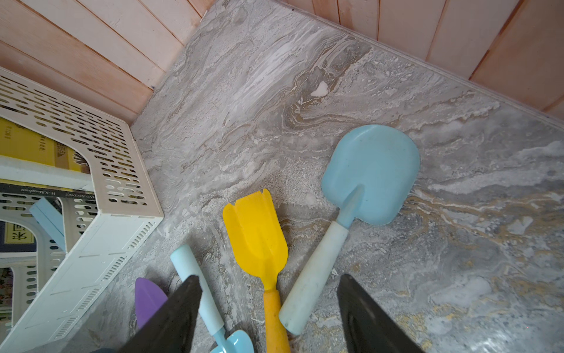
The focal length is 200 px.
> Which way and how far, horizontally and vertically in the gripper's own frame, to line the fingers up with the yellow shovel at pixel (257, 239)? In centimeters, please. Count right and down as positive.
(-1.9, 8.4)
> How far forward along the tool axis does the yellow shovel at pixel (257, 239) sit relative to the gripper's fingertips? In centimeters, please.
11.8
